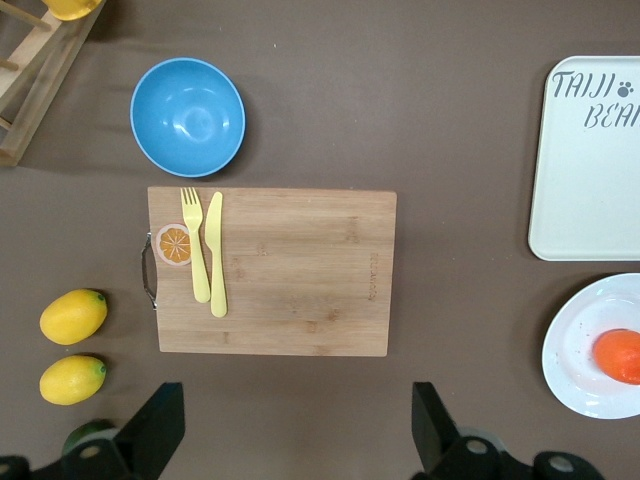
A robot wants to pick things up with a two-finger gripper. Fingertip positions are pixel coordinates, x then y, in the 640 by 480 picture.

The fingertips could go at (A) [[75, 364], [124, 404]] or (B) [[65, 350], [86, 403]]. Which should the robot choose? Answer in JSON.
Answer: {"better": "B", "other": "finger_hits_object"}

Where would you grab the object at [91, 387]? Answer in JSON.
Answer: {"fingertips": [[52, 354], [100, 397]]}

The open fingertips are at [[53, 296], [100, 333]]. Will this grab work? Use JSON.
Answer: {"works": true}

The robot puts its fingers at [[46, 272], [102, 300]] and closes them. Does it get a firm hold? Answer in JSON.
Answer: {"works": false, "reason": "slips"}

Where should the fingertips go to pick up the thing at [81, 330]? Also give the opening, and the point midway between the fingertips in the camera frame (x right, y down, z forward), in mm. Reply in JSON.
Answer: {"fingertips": [[57, 289], [98, 339]], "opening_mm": 85, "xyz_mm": [-333, 96, 523]}

